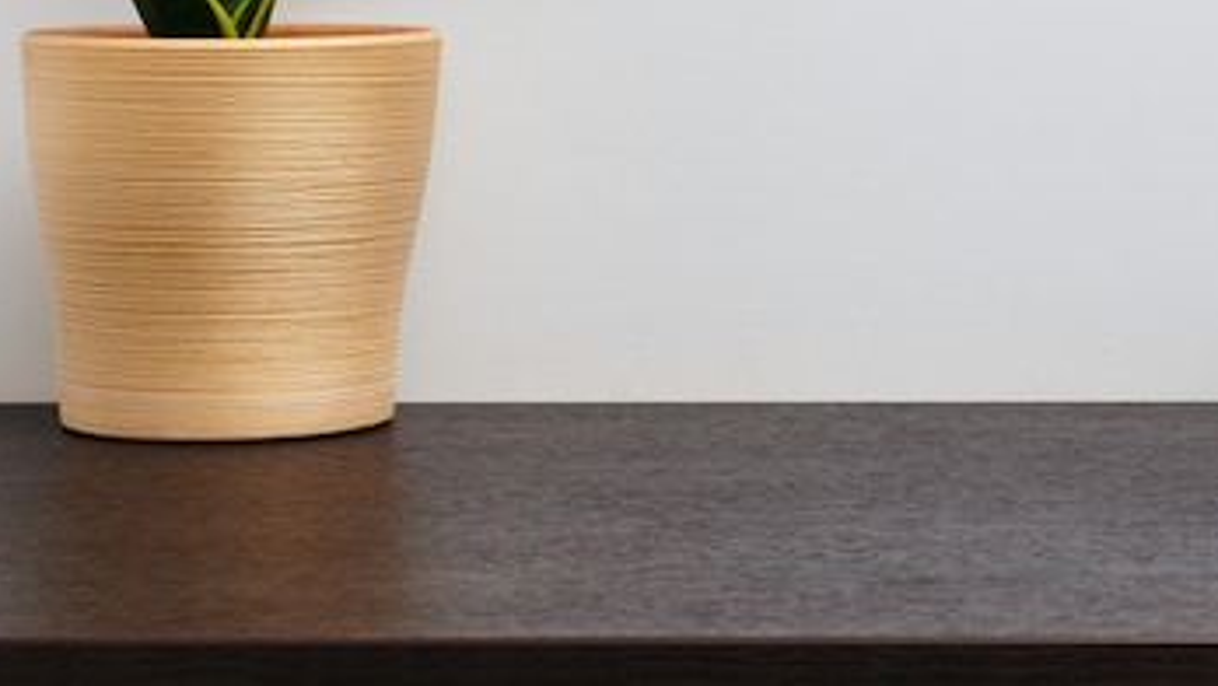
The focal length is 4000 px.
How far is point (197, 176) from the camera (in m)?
1.246
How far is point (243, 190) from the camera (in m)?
1.249
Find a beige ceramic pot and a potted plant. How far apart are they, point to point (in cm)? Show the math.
Beige ceramic pot: pixel (229, 225), depth ~ 125.1 cm
Potted plant: pixel (222, 96), depth ~ 124.3 cm
Difference in the image plane ~ 4.1 cm
Depth difference = 125.1 - 124.3 = 0.8 cm
Straight-line distance = sqrt(difference in the image plane**2 + depth difference**2) = sqrt(4.1**2 + 0.8**2) = 4.2 cm
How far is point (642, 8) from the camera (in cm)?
136.0
